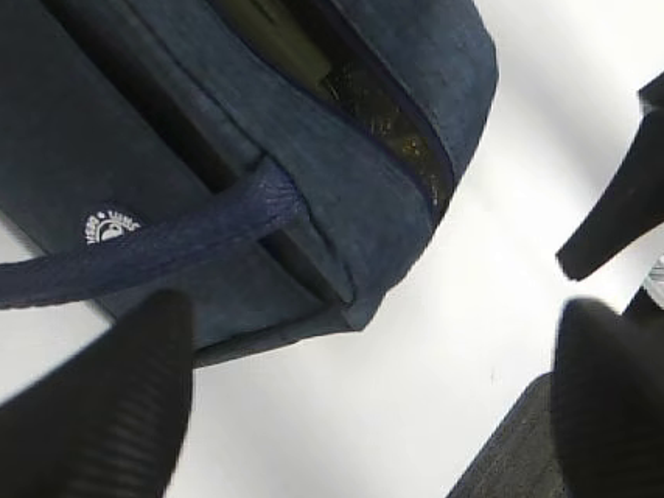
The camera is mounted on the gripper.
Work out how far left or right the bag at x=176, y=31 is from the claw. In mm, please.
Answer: 56 millimeters left
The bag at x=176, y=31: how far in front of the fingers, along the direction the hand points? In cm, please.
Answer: 11.2 centimeters
